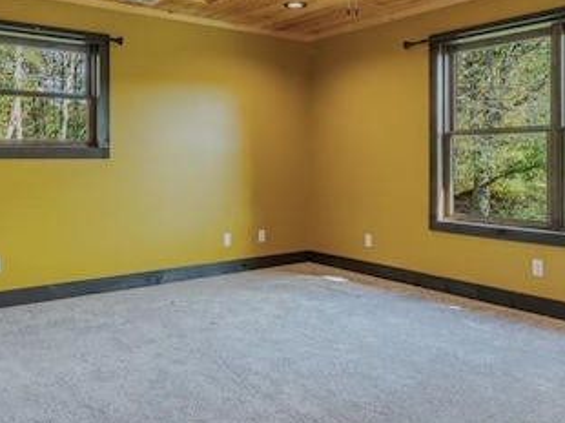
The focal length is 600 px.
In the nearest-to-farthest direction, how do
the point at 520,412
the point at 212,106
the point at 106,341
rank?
1. the point at 520,412
2. the point at 106,341
3. the point at 212,106

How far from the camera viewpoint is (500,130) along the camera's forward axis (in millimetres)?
4653

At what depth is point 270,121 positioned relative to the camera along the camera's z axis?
5.98 m

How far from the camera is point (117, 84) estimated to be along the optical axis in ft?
16.2

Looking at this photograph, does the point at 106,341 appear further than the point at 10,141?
No

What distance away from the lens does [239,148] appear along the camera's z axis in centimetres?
577

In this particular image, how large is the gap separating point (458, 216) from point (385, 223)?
71 cm

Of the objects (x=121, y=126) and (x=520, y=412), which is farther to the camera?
(x=121, y=126)

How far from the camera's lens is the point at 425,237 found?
5.15 metres

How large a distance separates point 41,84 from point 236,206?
6.84 feet

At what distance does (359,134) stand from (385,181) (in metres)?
0.56

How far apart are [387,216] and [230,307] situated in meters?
1.76

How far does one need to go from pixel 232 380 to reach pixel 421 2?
3485 millimetres

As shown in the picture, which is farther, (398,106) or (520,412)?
(398,106)

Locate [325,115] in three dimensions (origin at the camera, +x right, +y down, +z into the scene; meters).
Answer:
(0.43, -0.99, 6.09)

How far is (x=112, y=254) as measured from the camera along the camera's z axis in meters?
5.05

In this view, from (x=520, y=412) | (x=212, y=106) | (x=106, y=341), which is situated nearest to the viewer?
(x=520, y=412)

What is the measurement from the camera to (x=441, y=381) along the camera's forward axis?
3.12 meters

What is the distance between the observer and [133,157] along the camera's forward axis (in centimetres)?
510

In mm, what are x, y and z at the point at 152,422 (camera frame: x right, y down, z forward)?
(-555, 883, 2650)

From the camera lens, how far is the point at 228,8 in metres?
5.11

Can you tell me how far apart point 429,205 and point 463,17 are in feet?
5.11

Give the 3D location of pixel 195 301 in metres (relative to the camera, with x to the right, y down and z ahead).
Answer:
(-0.67, 0.67, 4.69)
